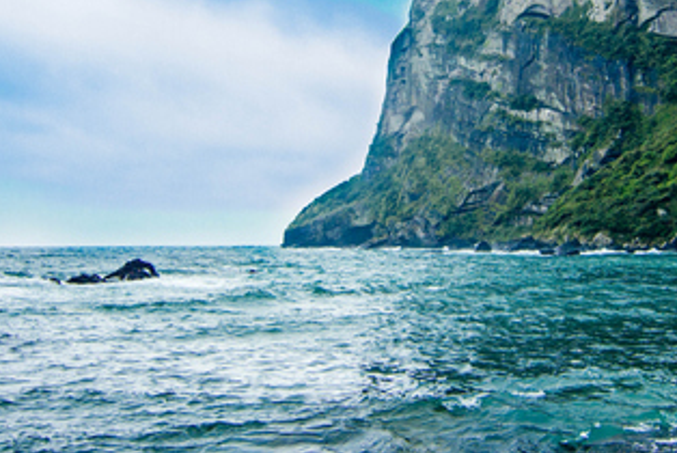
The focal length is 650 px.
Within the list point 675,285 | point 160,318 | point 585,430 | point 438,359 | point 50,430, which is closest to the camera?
point 585,430

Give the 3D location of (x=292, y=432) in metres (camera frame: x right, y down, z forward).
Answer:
(-0.80, 3.96, 13.33)

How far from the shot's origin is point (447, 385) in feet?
54.3

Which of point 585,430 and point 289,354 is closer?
point 585,430

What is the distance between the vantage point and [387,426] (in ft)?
43.8

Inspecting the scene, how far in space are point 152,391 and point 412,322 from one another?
14.7m

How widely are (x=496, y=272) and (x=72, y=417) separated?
5701cm

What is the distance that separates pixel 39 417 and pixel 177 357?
7583 mm

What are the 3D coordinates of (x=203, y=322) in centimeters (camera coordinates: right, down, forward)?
(-626, 448, 3284)

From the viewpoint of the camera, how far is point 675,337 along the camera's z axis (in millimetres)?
21439

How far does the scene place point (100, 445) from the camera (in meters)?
13.1

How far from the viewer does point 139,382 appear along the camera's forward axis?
1891 cm

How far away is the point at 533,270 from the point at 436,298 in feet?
100

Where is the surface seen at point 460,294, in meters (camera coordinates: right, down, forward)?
(8.44, 4.44, 43.89)

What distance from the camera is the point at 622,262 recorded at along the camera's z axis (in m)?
77.3

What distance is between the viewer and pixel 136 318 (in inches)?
1409

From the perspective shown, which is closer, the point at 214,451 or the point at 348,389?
the point at 214,451

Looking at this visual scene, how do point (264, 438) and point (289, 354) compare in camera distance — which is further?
point (289, 354)

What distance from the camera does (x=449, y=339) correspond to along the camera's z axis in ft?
79.2

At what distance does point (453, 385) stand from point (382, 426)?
12.3 ft

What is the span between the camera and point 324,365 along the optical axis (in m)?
20.4

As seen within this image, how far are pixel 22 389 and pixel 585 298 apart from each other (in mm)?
28252

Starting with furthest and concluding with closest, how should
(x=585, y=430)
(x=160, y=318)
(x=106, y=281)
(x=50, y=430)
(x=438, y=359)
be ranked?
(x=106, y=281) > (x=160, y=318) > (x=438, y=359) > (x=50, y=430) > (x=585, y=430)
